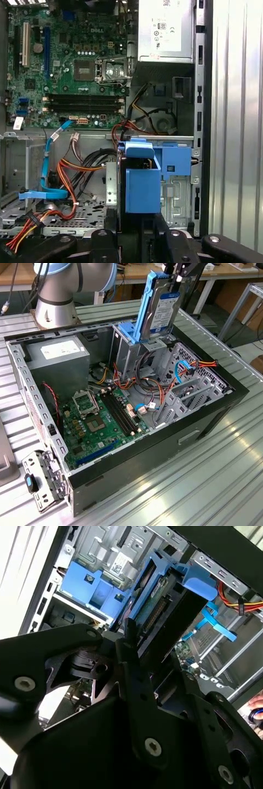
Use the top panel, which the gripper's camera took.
From the viewpoint of this shot, is the blue rails near x=142, y=183 under 19 cm away? Write 1 for yes and 0 for no.
Answer:
1
Would you say point x=113, y=196 lies more than 71 cm from where the camera is? Write 1 for yes and 0 for no.
Answer:
0
With point x=58, y=230 as zero, what's the depth of point x=243, y=178 in centimeters? No need to be exact. Just the number.
Answer:
20
Is it the case that point x=34, y=61 lies farther from the camera than point x=162, y=139? Write 1 for yes and 0 for no.
Answer:
1
How much is the distance from the blue rails near x=142, y=183 to point x=225, y=238 in centimeters? No need to be exact. Just the number.
Answer:
5
Is point x=225, y=238 nearer to the point the photo was taken from than point x=212, y=202? Write 1 for yes and 0 for no.
Answer:
1
